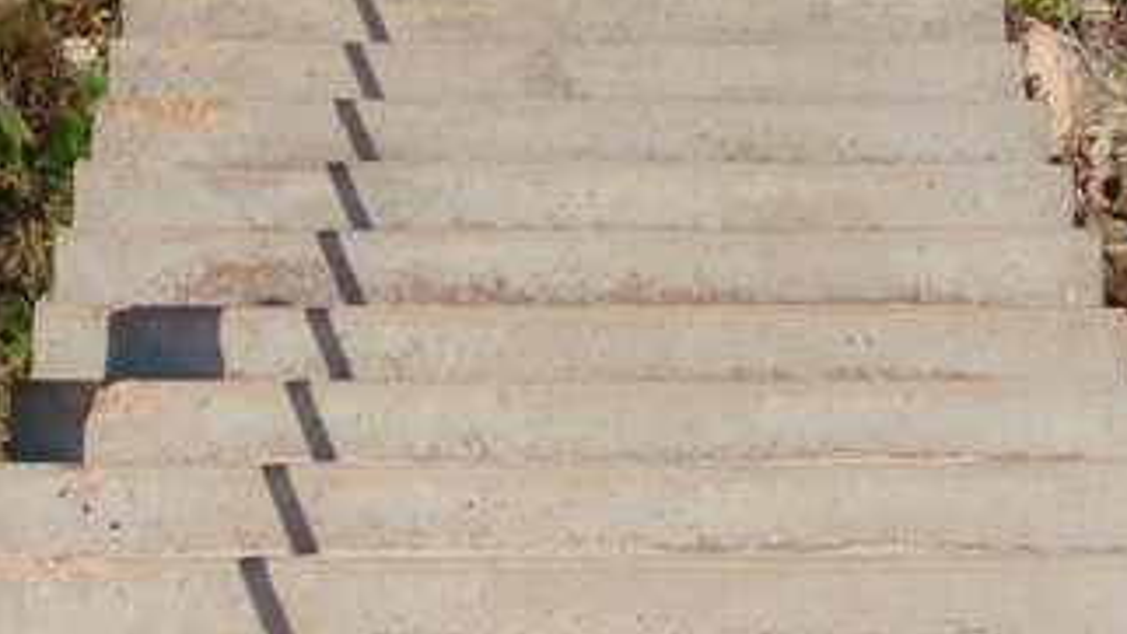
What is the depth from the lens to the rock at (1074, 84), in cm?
553.1
